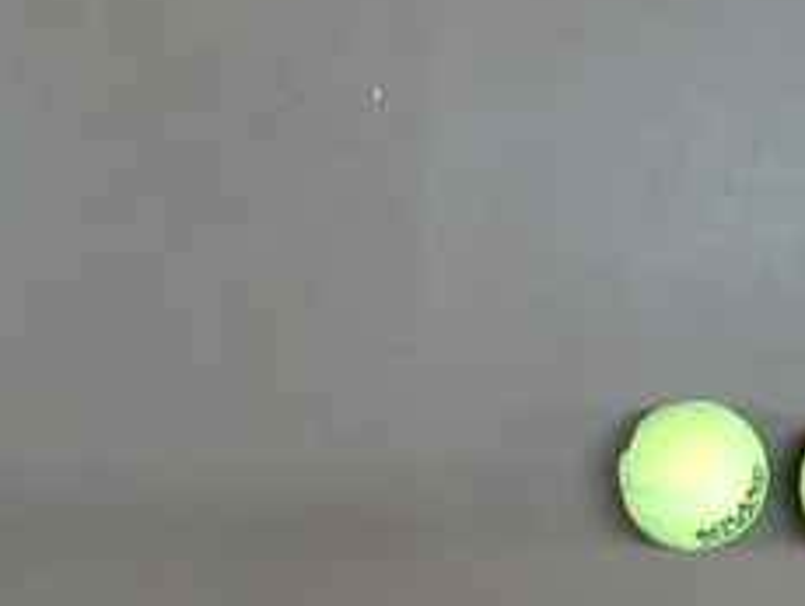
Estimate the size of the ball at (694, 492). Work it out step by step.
Real size ≈ 6.5 cm
Endpoints: (694, 401), (694, 548)
Size in pixels = 548 − 401 = 147 px
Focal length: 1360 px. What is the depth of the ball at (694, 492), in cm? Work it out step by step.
Depth = focal length × real size ÷ size in pixels = 1360 × 6.5 ÷ 147 = 60.1 cm
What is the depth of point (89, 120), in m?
0.628
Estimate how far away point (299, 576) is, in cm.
65.4
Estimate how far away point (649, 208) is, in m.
0.634
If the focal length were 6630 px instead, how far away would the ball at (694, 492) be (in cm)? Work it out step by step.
Depth = focal length × real size ÷ size in pixels = 6630 × 6.5 ÷ 147 = 293.2 cm
